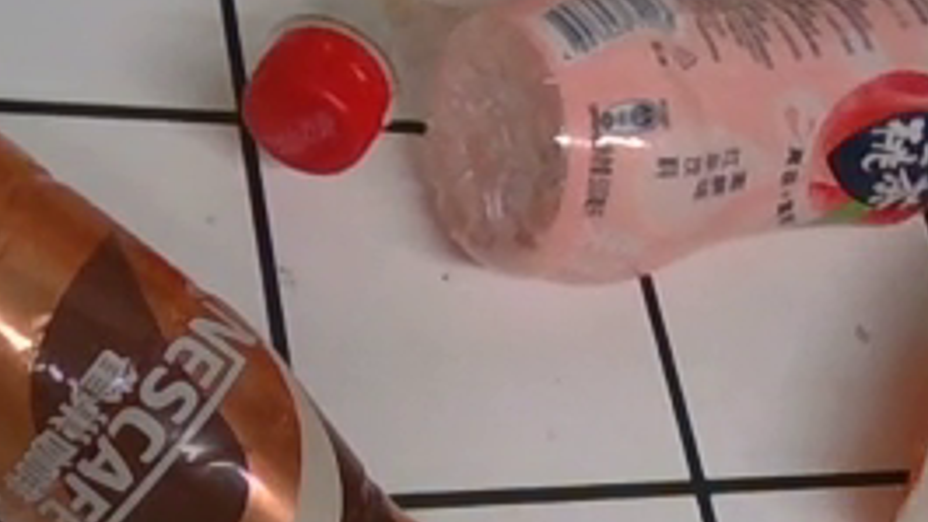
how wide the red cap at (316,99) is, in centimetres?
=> roughly 2.9 centimetres
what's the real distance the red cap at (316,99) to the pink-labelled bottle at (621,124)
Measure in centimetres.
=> roughly 6.5 centimetres
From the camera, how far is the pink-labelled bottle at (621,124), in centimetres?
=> roughly 29.5 centimetres
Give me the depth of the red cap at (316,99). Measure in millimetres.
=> roughly 295 millimetres
